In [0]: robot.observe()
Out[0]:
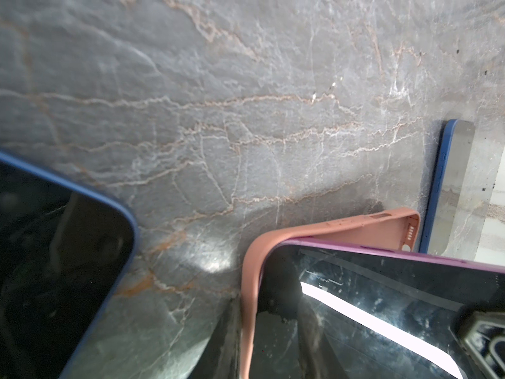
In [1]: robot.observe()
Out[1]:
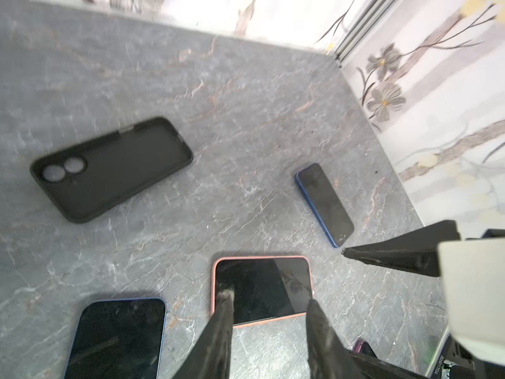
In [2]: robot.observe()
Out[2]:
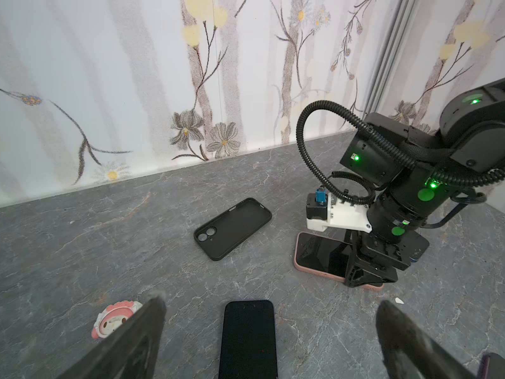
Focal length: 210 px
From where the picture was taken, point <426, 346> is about 0.06 m away.
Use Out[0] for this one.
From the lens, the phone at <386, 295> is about 0.10 m away.
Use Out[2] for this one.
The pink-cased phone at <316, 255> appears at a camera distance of 0.37 m.
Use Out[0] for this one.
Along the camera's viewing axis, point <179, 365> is 0.09 m out.
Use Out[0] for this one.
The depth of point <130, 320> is 0.08 m.
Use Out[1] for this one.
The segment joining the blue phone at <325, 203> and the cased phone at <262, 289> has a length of 0.19 m.
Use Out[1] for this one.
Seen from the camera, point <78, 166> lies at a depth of 0.25 m.
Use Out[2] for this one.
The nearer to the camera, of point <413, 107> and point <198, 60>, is point <198, 60>.
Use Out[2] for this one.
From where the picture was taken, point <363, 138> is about 0.23 m away.
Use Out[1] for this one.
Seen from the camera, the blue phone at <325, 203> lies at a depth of 0.38 m.
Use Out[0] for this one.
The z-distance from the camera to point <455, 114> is 0.20 m.
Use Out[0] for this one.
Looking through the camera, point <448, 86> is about 0.18 m away.
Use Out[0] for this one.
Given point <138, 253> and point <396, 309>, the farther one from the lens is point <396, 309>.
